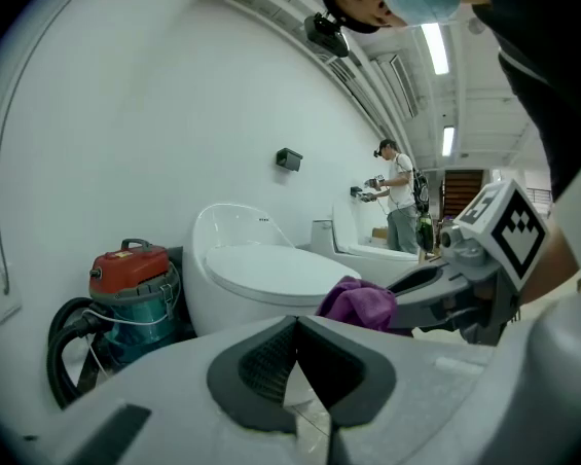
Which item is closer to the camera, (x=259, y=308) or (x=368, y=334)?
(x=368, y=334)

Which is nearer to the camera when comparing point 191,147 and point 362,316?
point 362,316

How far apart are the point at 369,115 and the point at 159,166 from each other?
9.784 feet

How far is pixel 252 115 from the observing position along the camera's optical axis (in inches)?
37.62

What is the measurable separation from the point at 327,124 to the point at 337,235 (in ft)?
4.249

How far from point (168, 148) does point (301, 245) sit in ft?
3.820

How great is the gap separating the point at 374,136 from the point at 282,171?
98.45 inches

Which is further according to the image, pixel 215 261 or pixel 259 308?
pixel 215 261

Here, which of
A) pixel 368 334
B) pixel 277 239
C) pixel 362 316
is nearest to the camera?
pixel 368 334

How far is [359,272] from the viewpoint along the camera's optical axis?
0.893 m

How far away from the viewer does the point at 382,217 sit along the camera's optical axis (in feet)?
9.155

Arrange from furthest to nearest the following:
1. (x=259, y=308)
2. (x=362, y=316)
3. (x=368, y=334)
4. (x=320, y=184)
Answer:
(x=320, y=184) > (x=259, y=308) > (x=362, y=316) > (x=368, y=334)

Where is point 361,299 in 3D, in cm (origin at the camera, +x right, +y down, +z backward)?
(5.6, 5.3, -10.9)

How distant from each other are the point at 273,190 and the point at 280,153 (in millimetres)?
286

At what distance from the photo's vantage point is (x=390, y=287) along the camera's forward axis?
159 mm

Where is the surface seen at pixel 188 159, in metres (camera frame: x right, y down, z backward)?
(-0.562, -0.405, -0.741)

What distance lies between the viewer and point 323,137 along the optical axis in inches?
57.96

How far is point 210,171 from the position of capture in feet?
2.720

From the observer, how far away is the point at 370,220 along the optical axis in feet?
7.811

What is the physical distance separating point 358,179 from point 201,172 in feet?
6.353

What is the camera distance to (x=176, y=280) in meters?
0.487

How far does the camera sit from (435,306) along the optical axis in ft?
0.307

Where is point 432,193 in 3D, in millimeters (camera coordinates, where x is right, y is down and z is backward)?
(4762, -1379, -4061)
